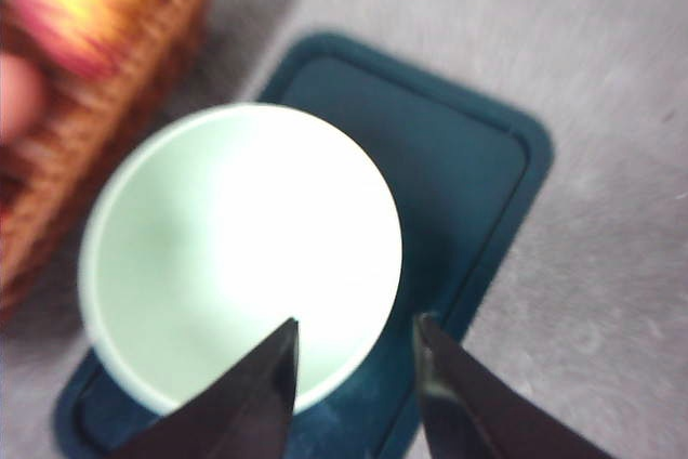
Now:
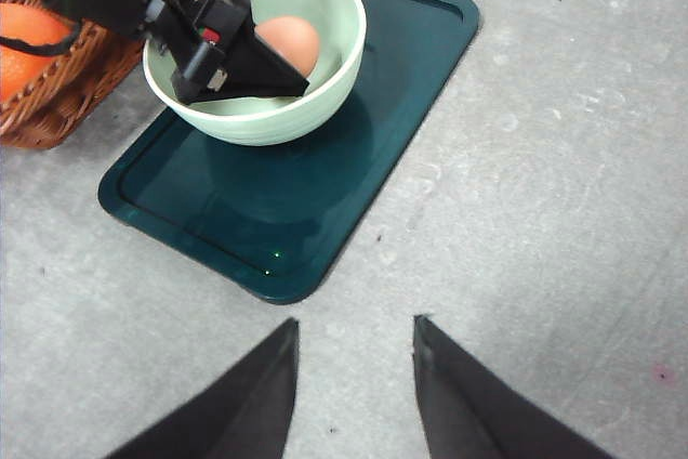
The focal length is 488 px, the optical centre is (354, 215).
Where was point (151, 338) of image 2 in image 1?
out of view
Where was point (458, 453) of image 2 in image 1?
on the gripper
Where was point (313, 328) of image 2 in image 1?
out of view
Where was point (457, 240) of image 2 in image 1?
out of view
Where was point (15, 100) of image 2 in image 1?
out of view
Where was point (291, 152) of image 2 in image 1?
hidden
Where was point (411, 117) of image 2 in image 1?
[455, 327]
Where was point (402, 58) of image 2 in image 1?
[443, 219]
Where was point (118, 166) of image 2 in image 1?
[73, 386]
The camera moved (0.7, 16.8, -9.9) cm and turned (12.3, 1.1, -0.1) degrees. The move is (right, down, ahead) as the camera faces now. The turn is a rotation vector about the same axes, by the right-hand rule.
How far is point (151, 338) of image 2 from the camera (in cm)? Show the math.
Match in image 1: out of view, so can't triangulate
Depth by eye ≈ 27.0 cm
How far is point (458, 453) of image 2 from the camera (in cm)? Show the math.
Match in image 1: it moves with the camera, so can't triangulate
Depth by eye ≈ 8.6 cm
